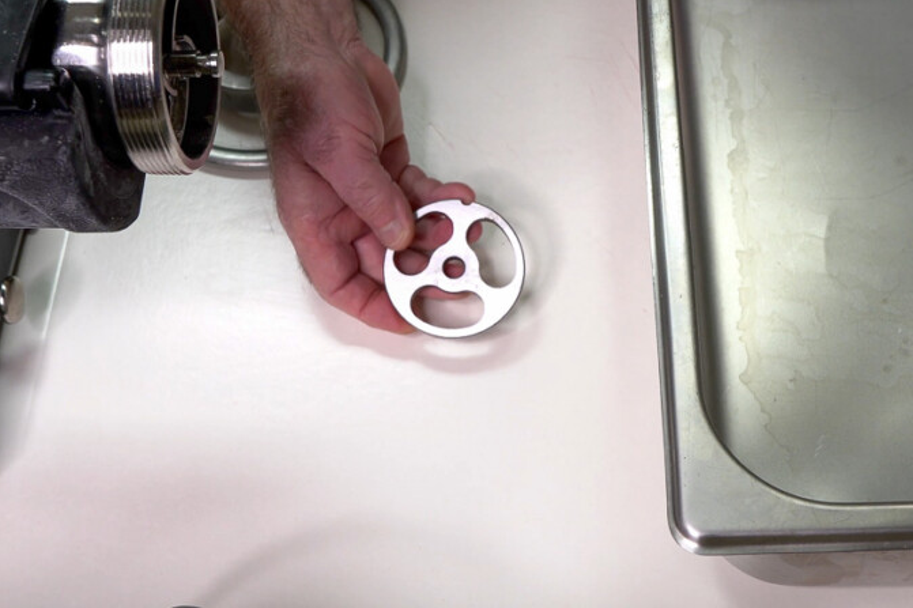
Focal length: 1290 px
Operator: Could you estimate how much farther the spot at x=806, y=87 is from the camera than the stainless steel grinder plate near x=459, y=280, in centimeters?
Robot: 13.0 cm
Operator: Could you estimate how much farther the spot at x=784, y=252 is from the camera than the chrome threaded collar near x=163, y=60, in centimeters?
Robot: 32.0 cm
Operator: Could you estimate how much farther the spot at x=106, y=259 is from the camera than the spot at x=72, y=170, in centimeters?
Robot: 29.8 cm
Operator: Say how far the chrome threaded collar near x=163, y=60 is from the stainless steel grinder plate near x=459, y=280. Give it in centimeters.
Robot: 29.7 cm
